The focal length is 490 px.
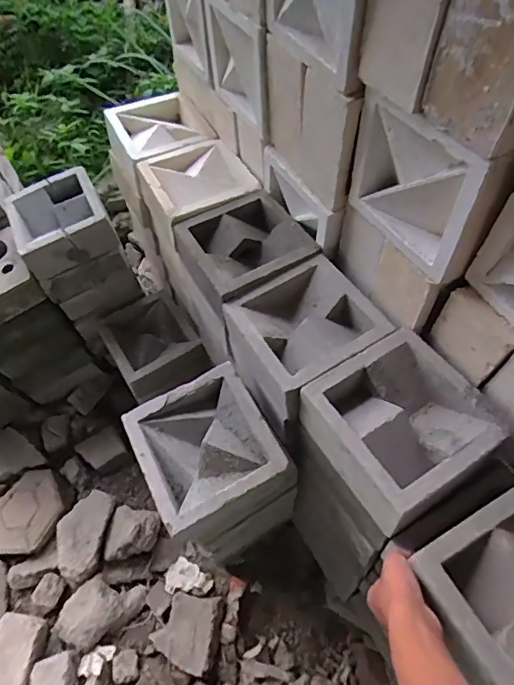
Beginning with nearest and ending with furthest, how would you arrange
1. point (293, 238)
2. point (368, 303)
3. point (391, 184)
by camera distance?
point (391, 184)
point (368, 303)
point (293, 238)

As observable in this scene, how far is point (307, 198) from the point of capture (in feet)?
2.652

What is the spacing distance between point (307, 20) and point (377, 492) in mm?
593

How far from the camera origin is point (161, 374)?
1.170 meters

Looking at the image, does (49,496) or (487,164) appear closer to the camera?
(487,164)

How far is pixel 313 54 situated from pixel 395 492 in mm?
562

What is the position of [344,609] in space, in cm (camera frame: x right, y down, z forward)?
(19.8, 60.5, 119.6)

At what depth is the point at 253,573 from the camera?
124.5 cm

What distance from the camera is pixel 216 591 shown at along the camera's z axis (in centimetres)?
122.7

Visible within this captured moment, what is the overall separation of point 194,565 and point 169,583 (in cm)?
7.1

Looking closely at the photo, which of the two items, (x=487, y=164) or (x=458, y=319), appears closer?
(x=487, y=164)

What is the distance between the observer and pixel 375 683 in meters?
1.118

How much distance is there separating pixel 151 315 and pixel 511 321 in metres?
0.833

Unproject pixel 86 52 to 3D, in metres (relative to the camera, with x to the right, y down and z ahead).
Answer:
(-0.681, -1.158, 1.800)

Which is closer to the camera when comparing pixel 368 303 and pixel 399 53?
pixel 399 53

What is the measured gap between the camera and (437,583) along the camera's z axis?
567mm

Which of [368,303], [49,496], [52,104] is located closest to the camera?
[368,303]

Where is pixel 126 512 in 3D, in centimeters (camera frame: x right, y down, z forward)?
(-33.2, 42.6, 127.4)

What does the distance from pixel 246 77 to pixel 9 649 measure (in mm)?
1322

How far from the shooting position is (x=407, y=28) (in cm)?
51.1

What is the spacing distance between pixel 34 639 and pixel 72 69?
5.921 ft

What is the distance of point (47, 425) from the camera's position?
1381 millimetres

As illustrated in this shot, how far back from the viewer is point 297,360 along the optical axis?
76.1cm
